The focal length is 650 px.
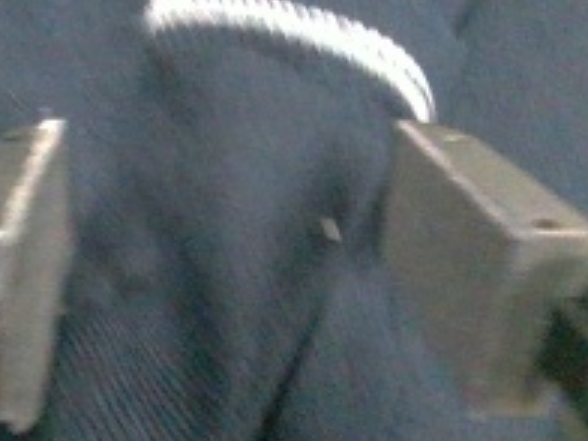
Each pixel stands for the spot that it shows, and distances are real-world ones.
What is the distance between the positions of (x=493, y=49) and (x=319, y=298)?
105mm

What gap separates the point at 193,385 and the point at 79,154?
0.163 ft

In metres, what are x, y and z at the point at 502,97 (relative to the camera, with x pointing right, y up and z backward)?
(0.055, 0.033, -0.189)

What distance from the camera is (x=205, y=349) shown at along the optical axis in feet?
0.355

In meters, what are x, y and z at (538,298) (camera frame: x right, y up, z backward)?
(0.030, -0.010, -0.087)

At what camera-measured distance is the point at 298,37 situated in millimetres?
137

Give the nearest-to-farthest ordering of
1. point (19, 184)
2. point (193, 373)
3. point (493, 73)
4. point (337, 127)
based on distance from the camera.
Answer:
point (19, 184), point (193, 373), point (337, 127), point (493, 73)

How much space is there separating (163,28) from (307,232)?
5.4cm

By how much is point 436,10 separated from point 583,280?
11.1 cm

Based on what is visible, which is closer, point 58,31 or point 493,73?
point 58,31

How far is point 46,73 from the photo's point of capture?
0.436ft

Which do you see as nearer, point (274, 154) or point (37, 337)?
point (37, 337)

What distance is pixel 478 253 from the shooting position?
9.1 centimetres

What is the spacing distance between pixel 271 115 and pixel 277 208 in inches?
0.81

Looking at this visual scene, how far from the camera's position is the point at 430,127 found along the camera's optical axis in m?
0.111

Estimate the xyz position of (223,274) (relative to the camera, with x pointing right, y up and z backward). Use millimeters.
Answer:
(-12, -9, -111)

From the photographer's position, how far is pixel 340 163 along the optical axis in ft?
0.430

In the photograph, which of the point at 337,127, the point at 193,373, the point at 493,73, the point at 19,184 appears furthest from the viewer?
the point at 493,73

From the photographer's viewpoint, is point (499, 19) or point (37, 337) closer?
point (37, 337)

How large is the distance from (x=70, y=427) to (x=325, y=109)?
77mm

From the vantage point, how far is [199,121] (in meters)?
0.127

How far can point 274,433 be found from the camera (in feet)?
0.382

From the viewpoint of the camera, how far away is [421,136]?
0.107 meters
